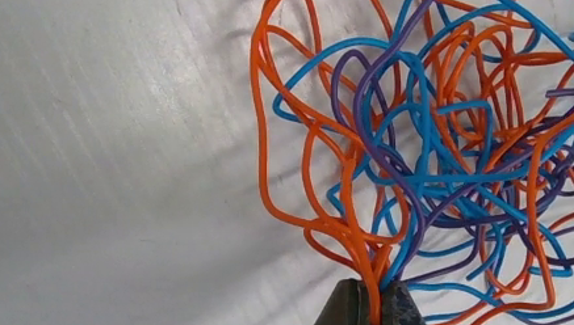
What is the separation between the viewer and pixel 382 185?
0.572 ft

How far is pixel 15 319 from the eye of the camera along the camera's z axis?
0.154m

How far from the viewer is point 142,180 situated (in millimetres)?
159

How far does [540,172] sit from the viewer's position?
0.606ft

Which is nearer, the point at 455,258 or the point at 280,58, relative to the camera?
the point at 280,58

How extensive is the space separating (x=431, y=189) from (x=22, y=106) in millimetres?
103

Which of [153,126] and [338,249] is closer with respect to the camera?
[153,126]

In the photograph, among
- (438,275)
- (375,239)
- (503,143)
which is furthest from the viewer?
(438,275)

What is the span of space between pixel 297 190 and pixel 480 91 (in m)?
0.066

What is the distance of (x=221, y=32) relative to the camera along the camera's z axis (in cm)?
16.0

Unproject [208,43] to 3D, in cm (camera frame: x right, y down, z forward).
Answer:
(-2.0, -3.1, 15.9)

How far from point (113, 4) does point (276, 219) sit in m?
0.070

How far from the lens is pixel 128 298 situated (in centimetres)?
16.2

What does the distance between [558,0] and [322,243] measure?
0.119 metres

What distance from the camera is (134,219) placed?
0.524ft

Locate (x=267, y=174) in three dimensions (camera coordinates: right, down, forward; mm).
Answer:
(-5, 4, 169)

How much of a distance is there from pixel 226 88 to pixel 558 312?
0.514ft

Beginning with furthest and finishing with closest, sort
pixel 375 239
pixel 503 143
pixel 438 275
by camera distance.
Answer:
pixel 438 275 > pixel 503 143 > pixel 375 239

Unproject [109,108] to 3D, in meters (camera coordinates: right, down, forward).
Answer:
(-0.043, -0.013, 0.154)

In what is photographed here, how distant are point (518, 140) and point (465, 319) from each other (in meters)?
0.073

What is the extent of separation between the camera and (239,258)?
0.170 metres

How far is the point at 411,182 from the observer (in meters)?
0.148

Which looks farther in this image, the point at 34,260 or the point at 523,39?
the point at 523,39
